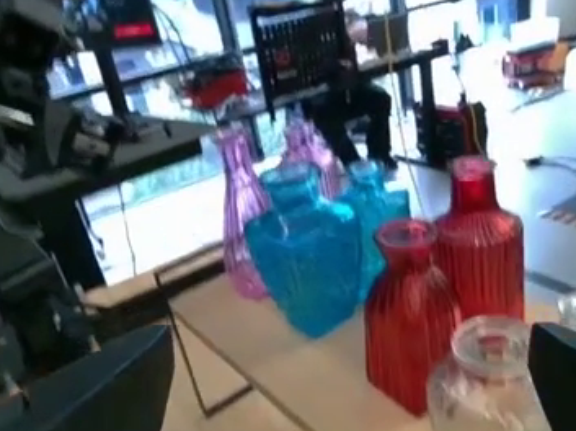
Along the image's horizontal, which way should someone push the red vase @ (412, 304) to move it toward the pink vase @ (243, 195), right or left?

Left

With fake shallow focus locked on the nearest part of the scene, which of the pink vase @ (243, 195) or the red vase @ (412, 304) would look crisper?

The red vase

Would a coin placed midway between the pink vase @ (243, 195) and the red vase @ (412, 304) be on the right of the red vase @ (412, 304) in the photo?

No

